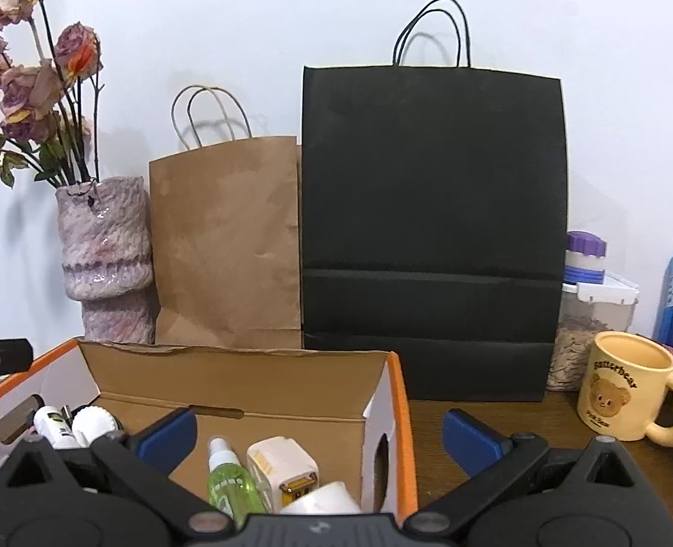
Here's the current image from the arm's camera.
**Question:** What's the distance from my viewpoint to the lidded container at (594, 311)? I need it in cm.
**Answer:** 31.7 centimeters from the camera.

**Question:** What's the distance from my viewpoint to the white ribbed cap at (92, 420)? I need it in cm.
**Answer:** 23.4 centimeters from the camera.

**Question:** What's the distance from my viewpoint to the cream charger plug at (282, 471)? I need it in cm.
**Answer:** 19.9 centimeters from the camera.

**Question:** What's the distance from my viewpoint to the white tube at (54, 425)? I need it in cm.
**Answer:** 21.3 centimeters from the camera.

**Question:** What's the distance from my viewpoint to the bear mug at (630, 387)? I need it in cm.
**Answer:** 24.4 centimeters from the camera.

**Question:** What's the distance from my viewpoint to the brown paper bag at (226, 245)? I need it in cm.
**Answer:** 40.9 centimeters from the camera.

